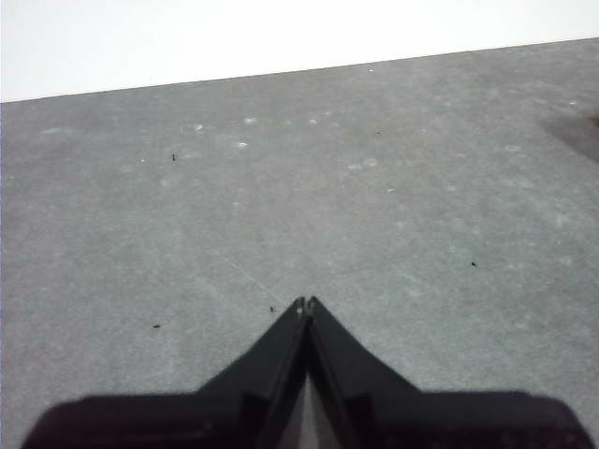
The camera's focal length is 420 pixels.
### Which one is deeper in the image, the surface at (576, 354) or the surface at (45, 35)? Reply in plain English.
The surface at (45, 35) is further away.

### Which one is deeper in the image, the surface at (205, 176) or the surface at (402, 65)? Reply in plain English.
The surface at (402, 65) is further away.

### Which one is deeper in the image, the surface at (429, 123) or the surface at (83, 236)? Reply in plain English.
The surface at (429, 123) is further away.

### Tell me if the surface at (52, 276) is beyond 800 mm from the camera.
No.

